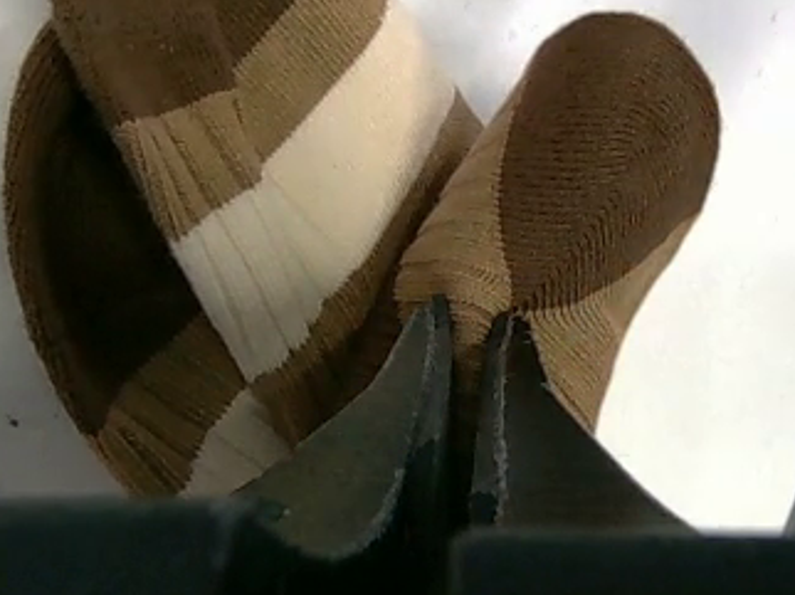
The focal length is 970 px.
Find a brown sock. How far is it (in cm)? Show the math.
Position in the image: (574, 201)
Endpoints: (453, 177), (655, 275)
Apparent size = sqrt((655 - 453)**2 + (275 - 177)**2) = 225 px
Real size ~ 3.6 cm
Distance from the camera = focal length * real size / apparent size = 970 * 3.6 / 225 = 15.5 cm
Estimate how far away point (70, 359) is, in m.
0.125
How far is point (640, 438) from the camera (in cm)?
21.8
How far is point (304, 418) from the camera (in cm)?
14.4
